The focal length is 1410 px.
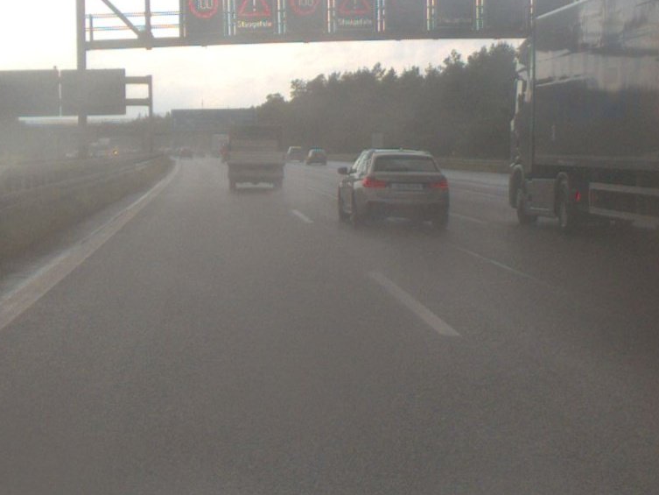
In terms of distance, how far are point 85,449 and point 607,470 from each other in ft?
8.38

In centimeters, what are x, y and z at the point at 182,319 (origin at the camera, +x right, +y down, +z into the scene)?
(-129, 60, 1247)

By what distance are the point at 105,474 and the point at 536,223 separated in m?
18.9

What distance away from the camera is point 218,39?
5279cm

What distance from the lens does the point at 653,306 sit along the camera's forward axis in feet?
46.0

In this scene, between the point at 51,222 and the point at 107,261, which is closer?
the point at 107,261

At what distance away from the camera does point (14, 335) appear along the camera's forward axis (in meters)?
11.2

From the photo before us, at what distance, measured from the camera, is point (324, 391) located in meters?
9.08

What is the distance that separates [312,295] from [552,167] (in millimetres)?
10882

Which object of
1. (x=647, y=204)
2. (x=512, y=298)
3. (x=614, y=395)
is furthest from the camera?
(x=647, y=204)

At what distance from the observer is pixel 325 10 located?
52959mm

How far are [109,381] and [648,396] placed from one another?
11.2ft

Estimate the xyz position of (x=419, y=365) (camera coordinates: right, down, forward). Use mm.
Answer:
(629, 784, 10010)

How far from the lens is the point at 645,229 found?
968 inches

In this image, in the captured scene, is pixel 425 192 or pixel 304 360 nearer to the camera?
pixel 304 360

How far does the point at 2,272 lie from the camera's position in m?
17.0

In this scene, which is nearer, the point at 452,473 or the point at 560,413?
the point at 452,473

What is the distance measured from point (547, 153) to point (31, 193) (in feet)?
32.1

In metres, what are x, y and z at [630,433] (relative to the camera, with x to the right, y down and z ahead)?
(1.61, 0.94, 7.76)

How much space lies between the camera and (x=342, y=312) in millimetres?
13334

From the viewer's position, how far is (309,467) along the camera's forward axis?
686cm

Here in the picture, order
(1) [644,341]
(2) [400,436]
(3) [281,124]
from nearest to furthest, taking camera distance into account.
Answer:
(2) [400,436] → (1) [644,341] → (3) [281,124]

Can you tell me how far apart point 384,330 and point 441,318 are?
851mm
